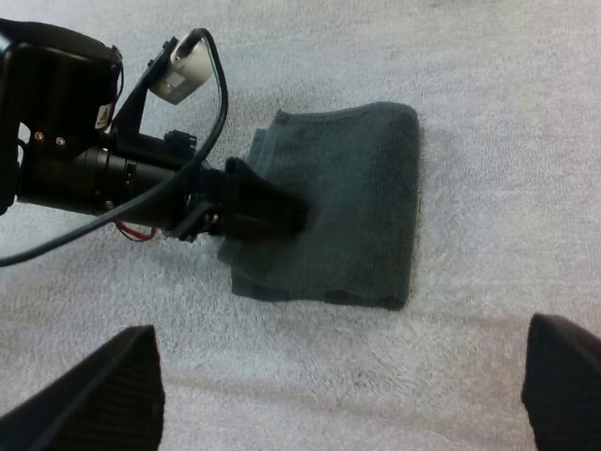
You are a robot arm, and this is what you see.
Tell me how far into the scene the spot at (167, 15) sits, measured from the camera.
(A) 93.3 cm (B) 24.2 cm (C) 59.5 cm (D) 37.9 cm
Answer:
(C)
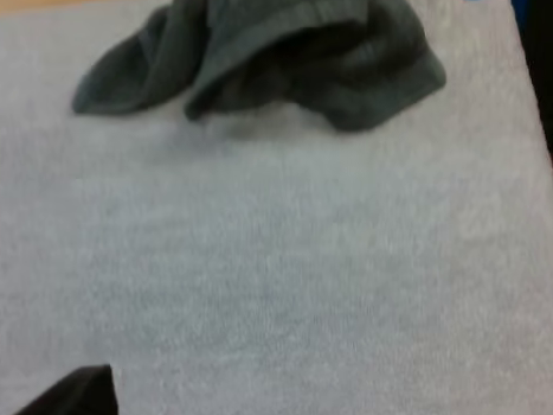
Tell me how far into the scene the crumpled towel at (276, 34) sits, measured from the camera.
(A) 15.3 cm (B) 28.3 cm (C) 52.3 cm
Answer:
(C)
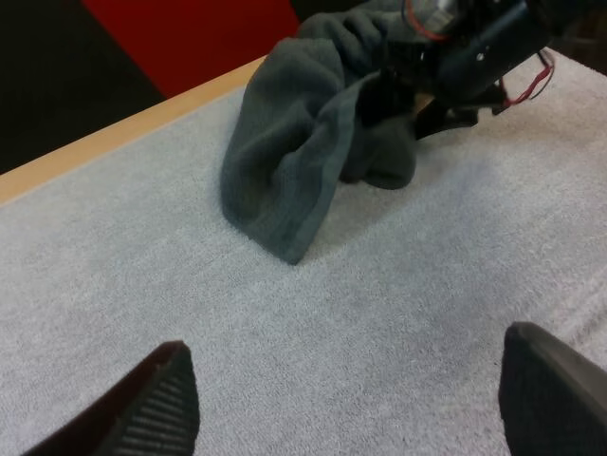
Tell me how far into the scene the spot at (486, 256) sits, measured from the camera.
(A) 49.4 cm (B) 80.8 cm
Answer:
(A)
